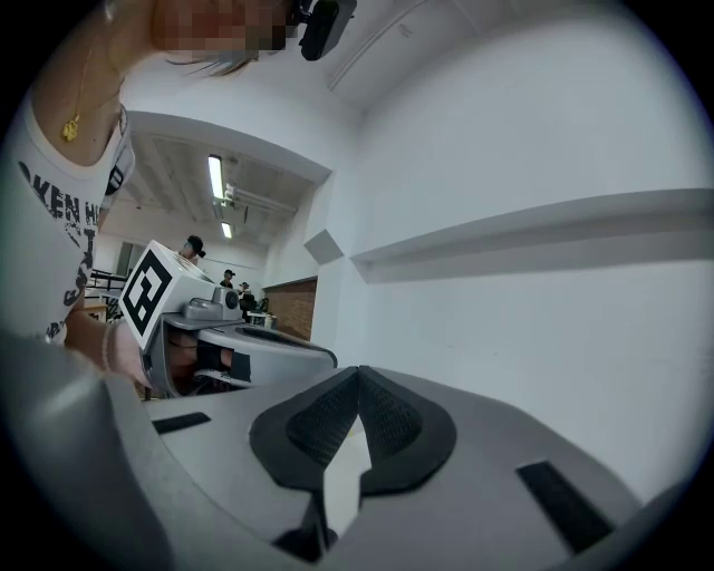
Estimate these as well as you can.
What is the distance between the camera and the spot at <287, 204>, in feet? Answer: 11.2
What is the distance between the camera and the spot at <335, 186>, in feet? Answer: 3.8
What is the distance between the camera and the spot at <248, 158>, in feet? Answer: 6.5
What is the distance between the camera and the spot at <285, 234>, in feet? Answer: 12.5
